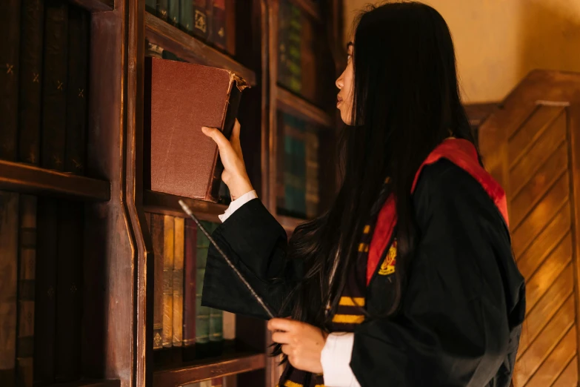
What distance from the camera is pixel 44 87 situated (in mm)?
1096

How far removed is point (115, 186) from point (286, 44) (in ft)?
3.40

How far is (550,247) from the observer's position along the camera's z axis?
2064mm

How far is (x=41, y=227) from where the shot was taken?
1105 mm

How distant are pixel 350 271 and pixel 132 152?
45cm

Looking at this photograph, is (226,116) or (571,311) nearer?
(226,116)

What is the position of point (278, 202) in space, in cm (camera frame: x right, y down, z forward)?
(-4, 3, 199)

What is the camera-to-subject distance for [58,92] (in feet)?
3.69

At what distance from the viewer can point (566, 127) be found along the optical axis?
6.90 ft

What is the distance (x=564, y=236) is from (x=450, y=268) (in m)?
1.32

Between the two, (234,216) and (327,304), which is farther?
(234,216)

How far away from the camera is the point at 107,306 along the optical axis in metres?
1.19

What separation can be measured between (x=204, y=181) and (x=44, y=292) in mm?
334

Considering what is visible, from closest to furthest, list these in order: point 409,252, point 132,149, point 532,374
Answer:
point 409,252 < point 132,149 < point 532,374

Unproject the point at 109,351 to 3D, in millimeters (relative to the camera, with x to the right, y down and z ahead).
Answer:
(-322, 282, 1177)

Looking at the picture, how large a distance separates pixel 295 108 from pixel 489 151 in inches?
25.6

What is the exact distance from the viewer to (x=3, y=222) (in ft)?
3.34

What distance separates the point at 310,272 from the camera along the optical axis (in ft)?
3.73

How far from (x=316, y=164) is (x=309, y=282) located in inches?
47.8

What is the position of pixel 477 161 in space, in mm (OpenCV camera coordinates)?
(292, -50, 1029)

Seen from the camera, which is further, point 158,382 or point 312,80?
point 312,80

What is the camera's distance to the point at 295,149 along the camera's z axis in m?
2.14

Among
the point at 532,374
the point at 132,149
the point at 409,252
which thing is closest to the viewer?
the point at 409,252
